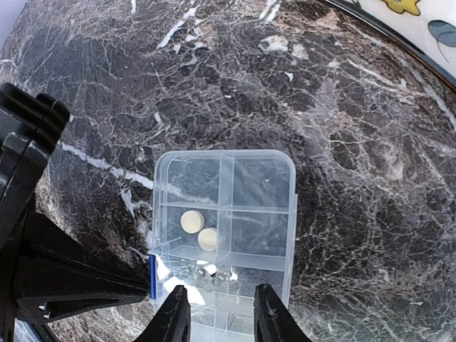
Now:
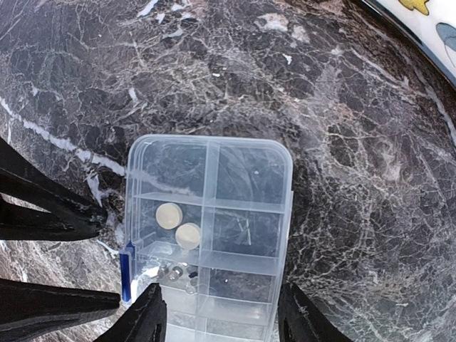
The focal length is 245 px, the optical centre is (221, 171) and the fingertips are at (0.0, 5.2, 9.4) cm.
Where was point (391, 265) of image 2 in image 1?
[401, 263]
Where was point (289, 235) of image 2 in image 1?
[298, 235]
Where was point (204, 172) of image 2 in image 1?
[219, 181]
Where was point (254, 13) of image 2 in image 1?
[257, 37]
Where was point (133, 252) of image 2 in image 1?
[160, 253]
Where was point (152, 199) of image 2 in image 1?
[176, 207]
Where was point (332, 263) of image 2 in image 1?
[341, 262]
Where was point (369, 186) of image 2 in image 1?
[373, 187]
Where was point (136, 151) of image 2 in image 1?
[161, 166]
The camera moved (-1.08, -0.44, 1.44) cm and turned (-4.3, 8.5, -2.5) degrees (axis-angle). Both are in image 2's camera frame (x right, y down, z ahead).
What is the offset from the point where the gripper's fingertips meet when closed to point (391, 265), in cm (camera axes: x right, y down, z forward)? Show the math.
Match in image 1: (401, 263)
Lens distortion: large, but it has little effect on this depth
With the camera's turn undone = (401, 263) rotated by (4.3, -8.5, 2.5) degrees = (344, 242)
Disparity in x = 344 - 391 = -47 px
Pixels from centre = 344 - 221 = 123 px
Depth = (focal length * move right - pixels from centre * move ahead) / disparity = (245 * (-1.08) - 123 * 1.44) / (-47) = (-264.6 - 177.12) / (-47) = -441.72 / (-47) = 9.4 cm
Right of the camera: about 8.4 cm
Down from the camera: about 4.6 cm
From the fingertips = (right, down, depth) - fingertips = (8.4, 4.6, 9.4) - (0.0, 5.2, 9.4) = (8.4, -0.6, 0.0) cm
Between the fingers? no
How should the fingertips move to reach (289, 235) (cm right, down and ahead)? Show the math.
Match in image 1: (298, 235)
Lens distortion: small
With the camera's turn undone = (298, 235) rotated by (4.3, -8.5, 2.5) degrees = (256, 216)
Disparity in x = 256 - 289 = -33 px
Pixels from centre = 256 - 221 = 35 px
Depth = (focal length * move right - pixels from centre * move ahead) / disparity = (245 * (-1.08) - 35 * 1.44) / (-33) = (-264.6 - 50.4) / (-33) = -315 / (-33) = 9.5 cm
Right of the camera: about 2.8 cm
Down from the camera: about 2.6 cm
From the fingertips = (right, down, depth) - fingertips = (2.8, 2.6, 9.5) - (0.0, 5.2, 9.4) = (2.8, -2.6, 0.1) cm
Between the fingers? no
